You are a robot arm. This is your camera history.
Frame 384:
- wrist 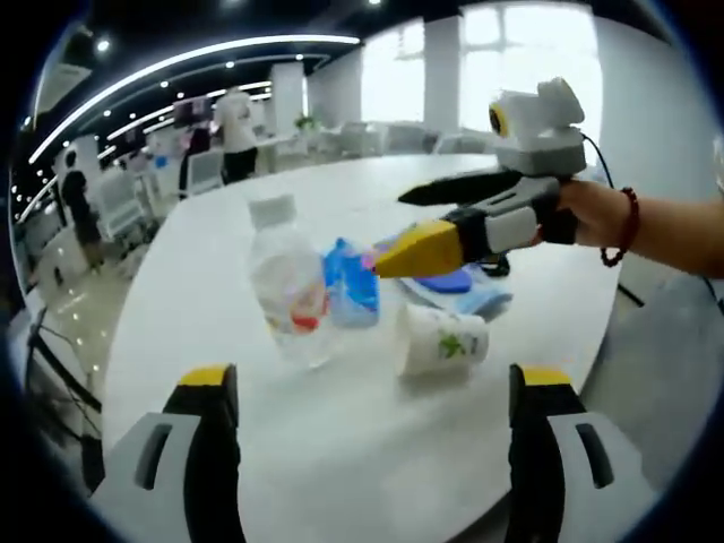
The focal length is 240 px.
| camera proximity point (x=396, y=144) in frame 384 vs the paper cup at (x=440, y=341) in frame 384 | The paper cup at (x=440, y=341) in frame 384. |
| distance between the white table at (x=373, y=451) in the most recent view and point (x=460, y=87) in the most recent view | 318.7 cm. |
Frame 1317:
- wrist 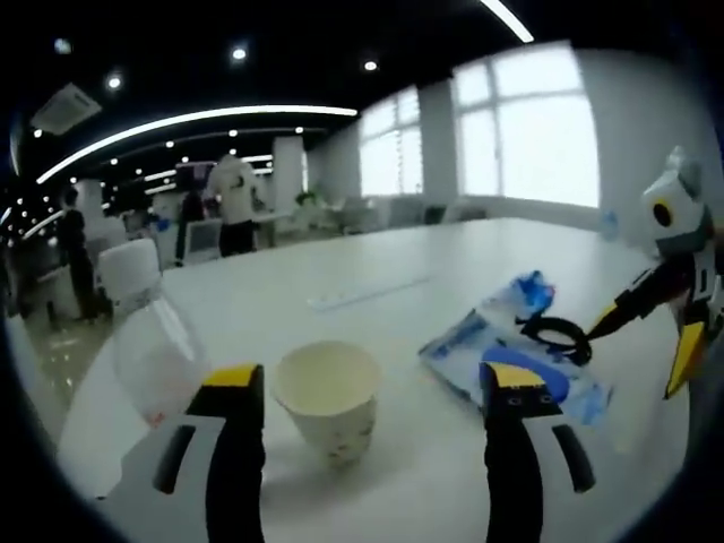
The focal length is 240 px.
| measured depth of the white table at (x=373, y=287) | 47.0 cm. |
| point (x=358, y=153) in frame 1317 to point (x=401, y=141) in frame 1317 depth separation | 104.8 cm. |
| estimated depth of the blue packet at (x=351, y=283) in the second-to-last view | 32.2 cm. |
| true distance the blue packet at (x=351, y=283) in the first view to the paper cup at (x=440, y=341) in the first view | 16.1 cm. |
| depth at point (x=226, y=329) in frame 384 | 26.1 cm. |
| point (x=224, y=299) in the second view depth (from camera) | 43.4 cm. |
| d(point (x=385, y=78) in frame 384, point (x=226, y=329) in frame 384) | 429.4 cm. |
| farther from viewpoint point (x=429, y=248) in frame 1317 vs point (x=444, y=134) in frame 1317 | Point (x=444, y=134) in frame 1317. |
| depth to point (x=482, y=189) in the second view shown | 243.8 cm. |
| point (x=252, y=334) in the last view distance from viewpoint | 31.0 cm. |
